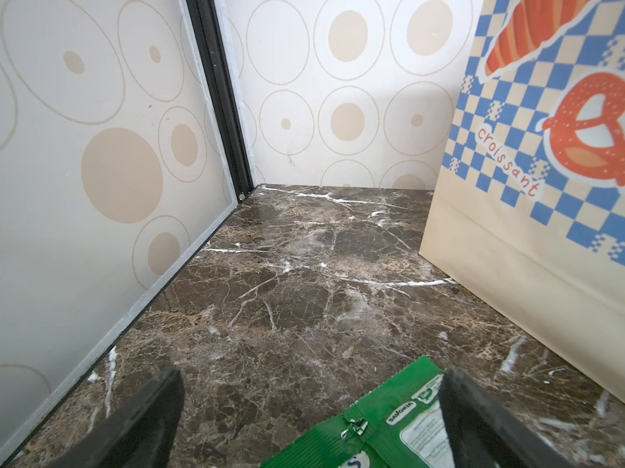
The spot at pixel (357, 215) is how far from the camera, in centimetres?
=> Approx. 39.1 cm
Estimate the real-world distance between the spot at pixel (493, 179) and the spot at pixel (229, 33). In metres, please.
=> Approx. 0.437 m
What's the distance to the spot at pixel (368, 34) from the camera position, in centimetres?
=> Approx. 37.8 cm
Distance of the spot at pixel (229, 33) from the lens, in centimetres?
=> Approx. 41.9 cm
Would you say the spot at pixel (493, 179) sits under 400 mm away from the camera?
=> Yes
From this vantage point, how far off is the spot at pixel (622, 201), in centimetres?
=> Approx. 13.2 cm
